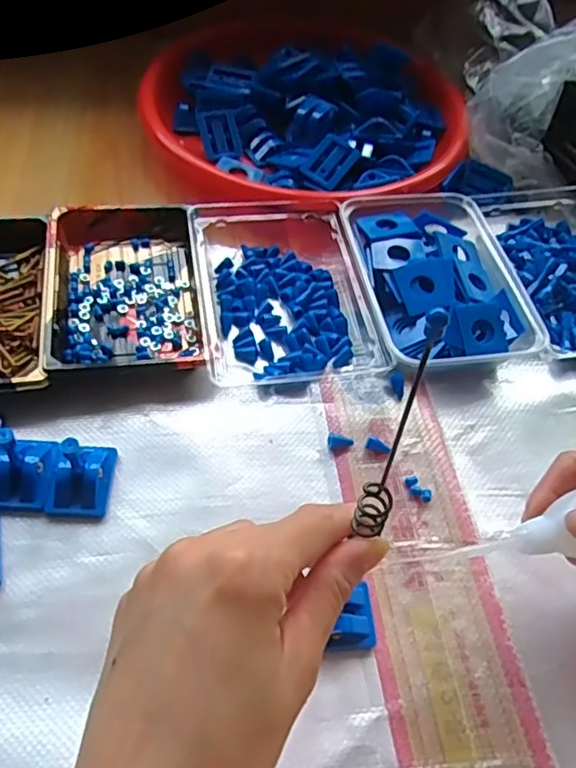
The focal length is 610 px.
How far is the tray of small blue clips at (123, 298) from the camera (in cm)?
43.7
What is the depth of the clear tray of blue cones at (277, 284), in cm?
44.8
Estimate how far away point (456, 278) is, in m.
0.437
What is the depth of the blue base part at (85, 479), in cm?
34.7
